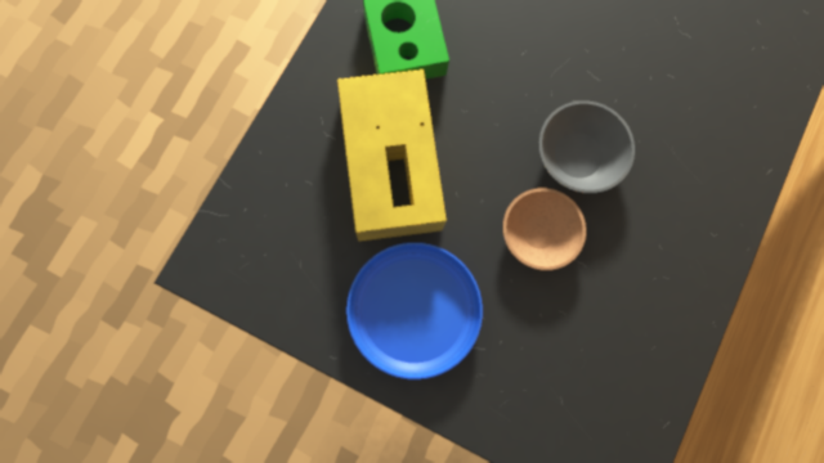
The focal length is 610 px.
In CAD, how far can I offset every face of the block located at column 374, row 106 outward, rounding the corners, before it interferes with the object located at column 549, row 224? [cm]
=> 6.0
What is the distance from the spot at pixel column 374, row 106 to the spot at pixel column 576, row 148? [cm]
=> 22.3
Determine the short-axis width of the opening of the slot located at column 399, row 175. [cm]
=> 2.1
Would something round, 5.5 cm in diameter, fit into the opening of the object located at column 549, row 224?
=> Yes
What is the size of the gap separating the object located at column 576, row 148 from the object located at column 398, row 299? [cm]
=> 12.8
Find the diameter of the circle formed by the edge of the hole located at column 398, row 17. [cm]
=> 3.7
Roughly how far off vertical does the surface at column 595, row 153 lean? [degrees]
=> 88
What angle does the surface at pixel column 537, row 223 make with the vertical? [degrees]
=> 88
